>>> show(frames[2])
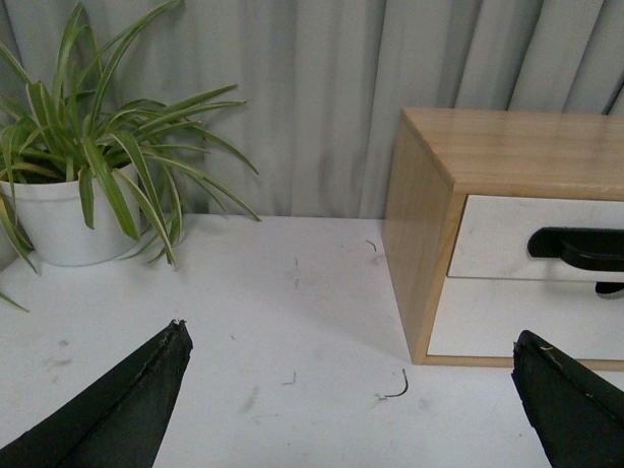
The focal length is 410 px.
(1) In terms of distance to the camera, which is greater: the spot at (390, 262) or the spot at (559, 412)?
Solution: the spot at (390, 262)
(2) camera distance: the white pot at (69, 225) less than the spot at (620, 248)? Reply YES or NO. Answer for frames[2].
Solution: NO
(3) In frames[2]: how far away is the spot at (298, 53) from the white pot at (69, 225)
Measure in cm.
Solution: about 38.4 cm
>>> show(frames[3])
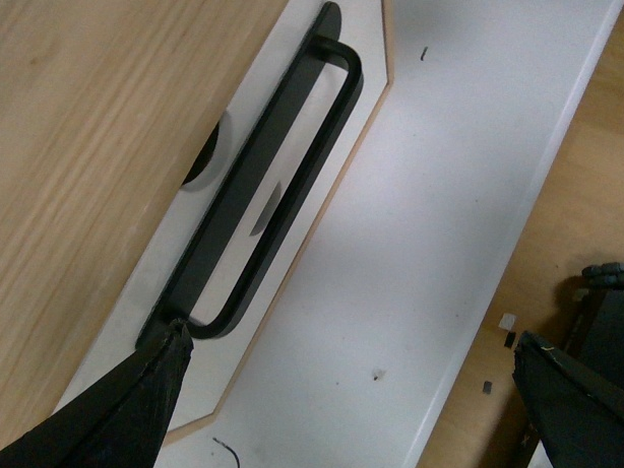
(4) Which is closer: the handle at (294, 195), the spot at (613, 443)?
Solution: the spot at (613, 443)
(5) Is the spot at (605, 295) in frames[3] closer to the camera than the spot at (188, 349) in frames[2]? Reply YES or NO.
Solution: NO
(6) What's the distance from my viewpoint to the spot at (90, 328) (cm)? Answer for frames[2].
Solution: about 46.3 cm
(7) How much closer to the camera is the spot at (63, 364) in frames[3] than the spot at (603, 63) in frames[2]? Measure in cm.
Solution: 39.8 cm
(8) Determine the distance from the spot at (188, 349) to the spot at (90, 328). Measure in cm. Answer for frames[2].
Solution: about 42.6 cm
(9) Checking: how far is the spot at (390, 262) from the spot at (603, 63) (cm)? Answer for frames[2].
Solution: about 39.0 cm
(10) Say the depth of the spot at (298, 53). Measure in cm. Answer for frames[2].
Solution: about 57.0 cm
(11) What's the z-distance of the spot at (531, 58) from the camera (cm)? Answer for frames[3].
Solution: about 35.9 cm
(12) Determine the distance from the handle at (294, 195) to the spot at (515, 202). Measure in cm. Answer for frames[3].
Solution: about 22.3 cm
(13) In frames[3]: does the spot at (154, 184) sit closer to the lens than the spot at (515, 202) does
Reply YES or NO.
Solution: YES
